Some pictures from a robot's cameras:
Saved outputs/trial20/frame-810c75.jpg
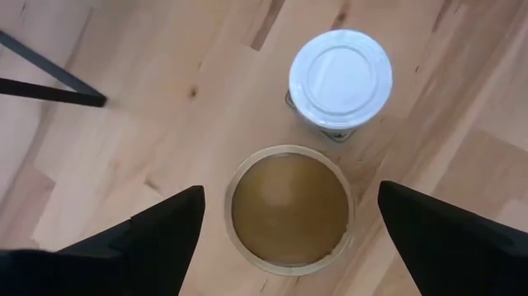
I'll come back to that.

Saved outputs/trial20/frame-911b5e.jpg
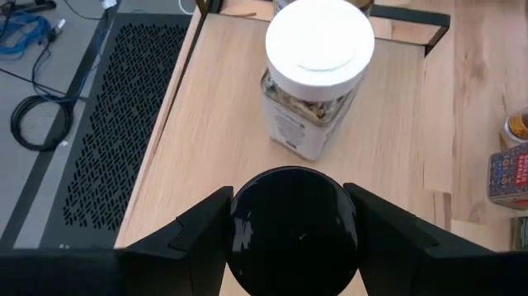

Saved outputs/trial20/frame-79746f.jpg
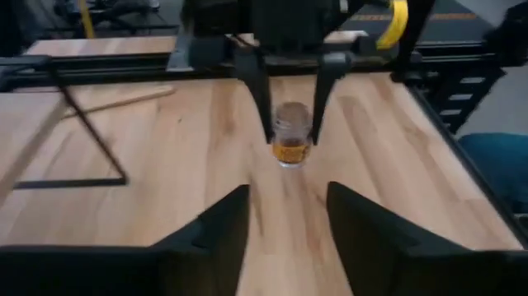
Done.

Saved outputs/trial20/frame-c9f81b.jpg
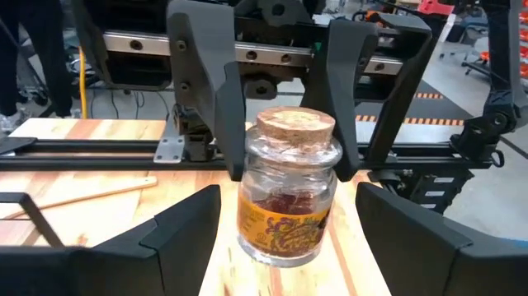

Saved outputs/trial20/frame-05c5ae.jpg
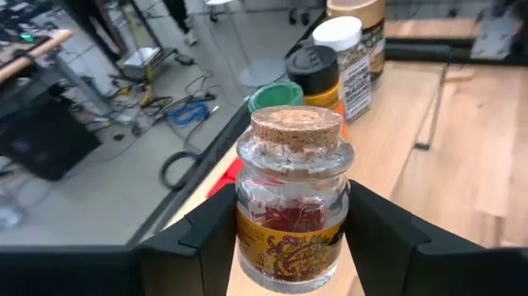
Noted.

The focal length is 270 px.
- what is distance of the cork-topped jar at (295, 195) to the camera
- 7.8 cm
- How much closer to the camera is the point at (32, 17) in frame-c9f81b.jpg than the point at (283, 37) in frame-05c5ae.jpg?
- 83.2 cm
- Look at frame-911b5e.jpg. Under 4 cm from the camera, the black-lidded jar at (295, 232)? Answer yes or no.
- No
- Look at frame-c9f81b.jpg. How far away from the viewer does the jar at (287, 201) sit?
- 9.7 cm
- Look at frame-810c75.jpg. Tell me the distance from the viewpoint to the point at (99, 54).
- 26.5 cm
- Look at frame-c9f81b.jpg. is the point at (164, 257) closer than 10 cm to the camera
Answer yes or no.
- Yes
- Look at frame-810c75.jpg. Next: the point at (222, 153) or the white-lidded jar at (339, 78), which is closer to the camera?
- The white-lidded jar at (339, 78)
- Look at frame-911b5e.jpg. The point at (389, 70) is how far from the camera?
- 22.0 cm
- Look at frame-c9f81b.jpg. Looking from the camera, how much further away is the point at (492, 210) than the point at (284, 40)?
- 164.1 cm
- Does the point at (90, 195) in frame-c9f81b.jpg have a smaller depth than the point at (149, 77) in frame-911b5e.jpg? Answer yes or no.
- Yes
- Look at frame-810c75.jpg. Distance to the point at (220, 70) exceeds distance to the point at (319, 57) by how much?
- 12.0 cm
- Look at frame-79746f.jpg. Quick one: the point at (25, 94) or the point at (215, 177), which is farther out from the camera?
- The point at (215, 177)
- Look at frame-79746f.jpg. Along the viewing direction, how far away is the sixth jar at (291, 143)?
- 26.4 cm
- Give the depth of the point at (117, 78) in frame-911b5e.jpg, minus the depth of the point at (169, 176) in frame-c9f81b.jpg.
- 12.0 cm
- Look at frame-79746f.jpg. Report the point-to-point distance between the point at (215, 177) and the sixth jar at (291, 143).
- 14.2 cm
